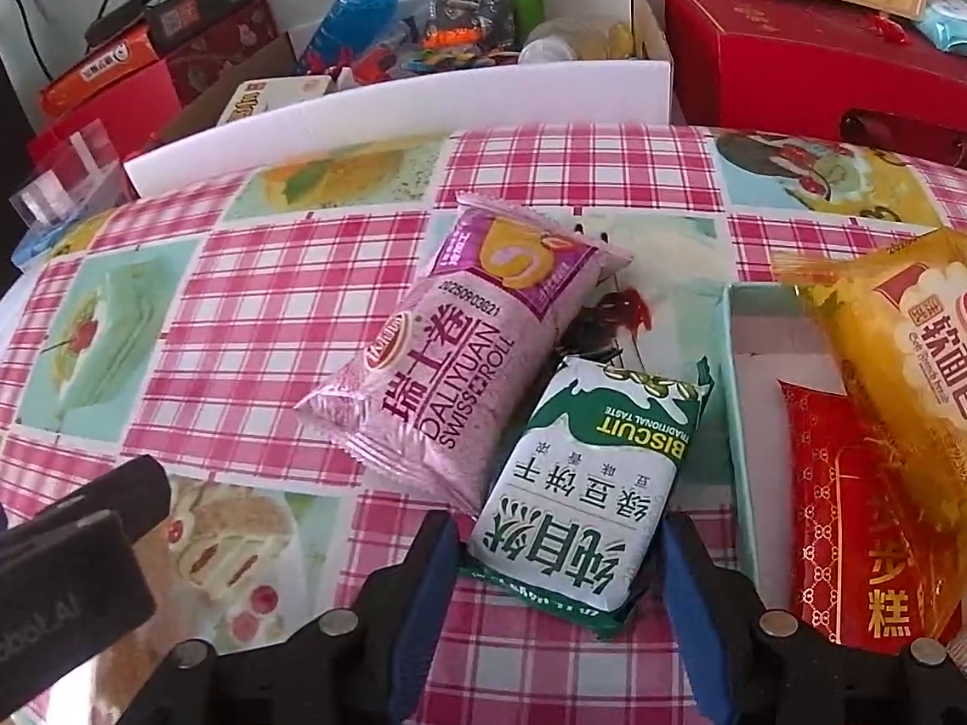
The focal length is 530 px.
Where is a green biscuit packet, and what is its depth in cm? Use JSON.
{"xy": [594, 499], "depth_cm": 11.8}
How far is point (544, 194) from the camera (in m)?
0.21
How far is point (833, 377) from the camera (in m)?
0.15
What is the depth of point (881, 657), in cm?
6.7
